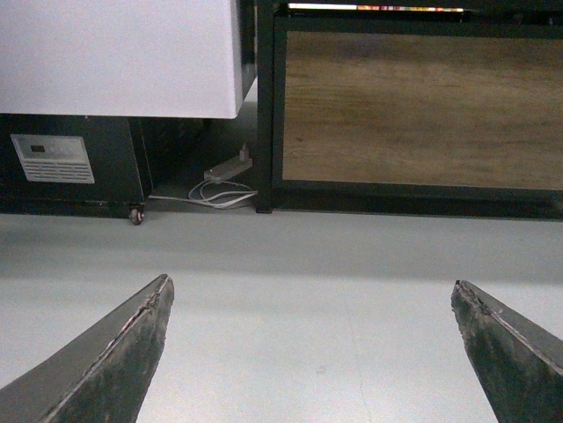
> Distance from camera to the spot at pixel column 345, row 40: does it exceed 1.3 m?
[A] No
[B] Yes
A
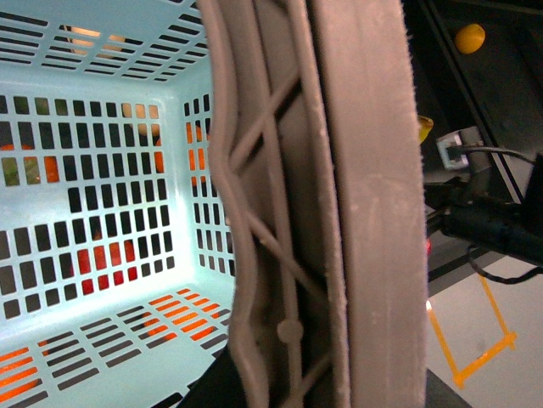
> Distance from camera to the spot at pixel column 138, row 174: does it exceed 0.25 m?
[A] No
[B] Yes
B
